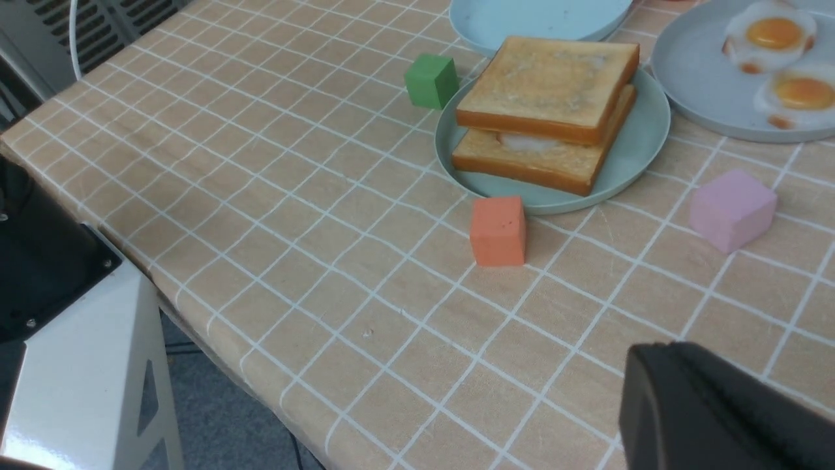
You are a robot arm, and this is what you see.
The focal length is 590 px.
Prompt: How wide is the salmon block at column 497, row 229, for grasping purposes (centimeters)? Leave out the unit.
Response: 3.9

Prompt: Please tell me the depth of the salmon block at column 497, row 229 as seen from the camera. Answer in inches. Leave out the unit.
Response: 16.0

